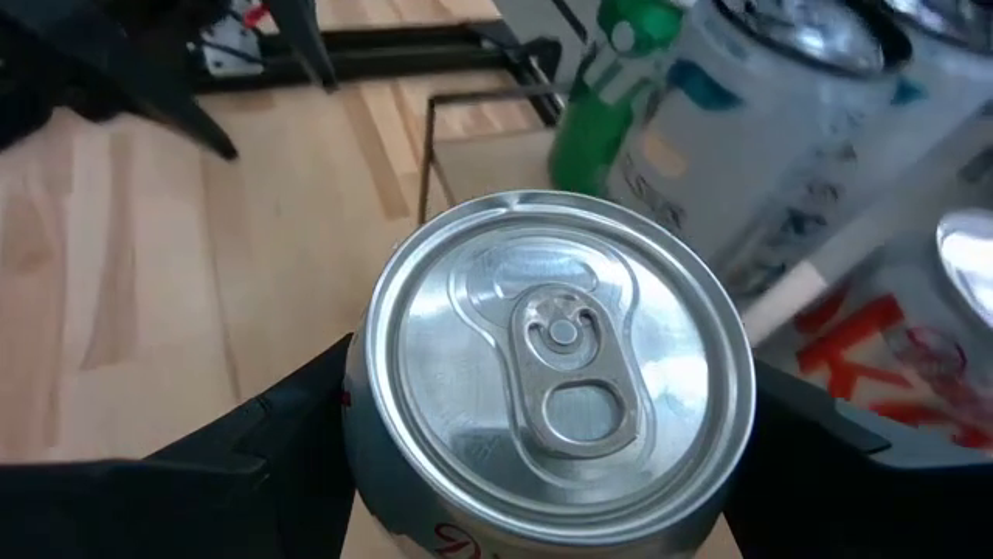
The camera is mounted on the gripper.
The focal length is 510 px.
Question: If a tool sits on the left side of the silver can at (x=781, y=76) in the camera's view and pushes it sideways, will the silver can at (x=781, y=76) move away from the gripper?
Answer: yes

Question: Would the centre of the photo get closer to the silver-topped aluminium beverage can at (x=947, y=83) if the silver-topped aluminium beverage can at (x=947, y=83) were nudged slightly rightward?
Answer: no

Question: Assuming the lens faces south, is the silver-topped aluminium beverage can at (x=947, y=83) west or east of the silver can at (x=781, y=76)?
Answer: west

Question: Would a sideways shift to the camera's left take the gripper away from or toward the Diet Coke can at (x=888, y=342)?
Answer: away from

